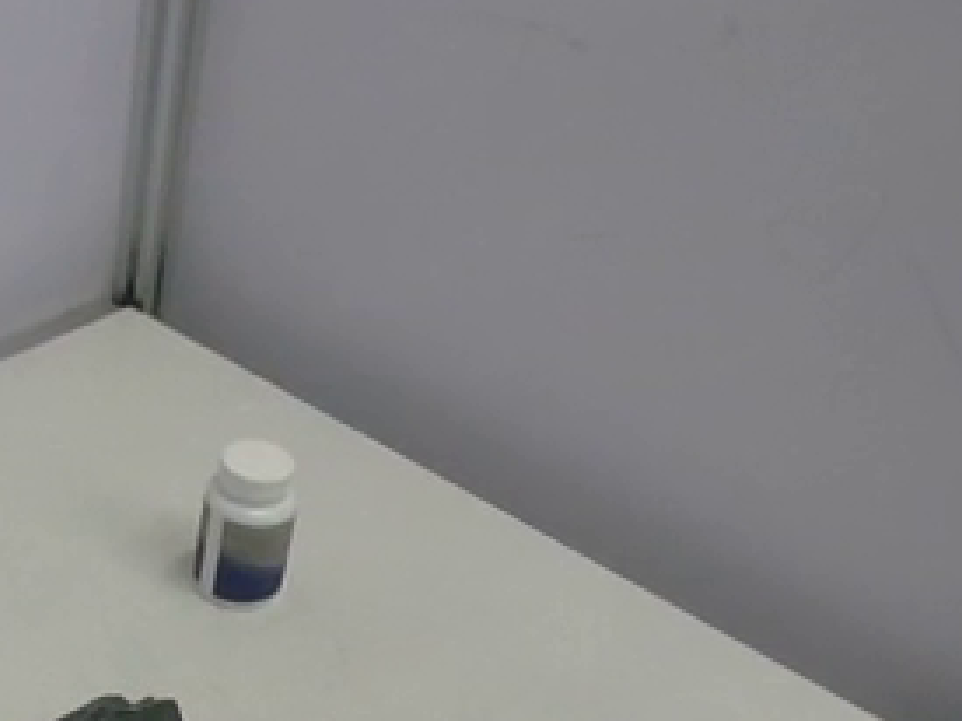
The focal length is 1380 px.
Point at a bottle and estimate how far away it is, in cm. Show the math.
Location: (243, 544)
Edge pixels: (234, 602), (260, 443)
Size in the image = sqrt((260 - 234)**2 + (602 - 443)**2) = 161 px
True size ~ 9.1 cm
Distance from the camera = focal length * true size / size in the image = 1380 * 9.1 / 161 = 78.0 cm
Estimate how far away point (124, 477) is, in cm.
83.3
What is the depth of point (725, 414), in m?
0.870
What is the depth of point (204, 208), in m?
0.978
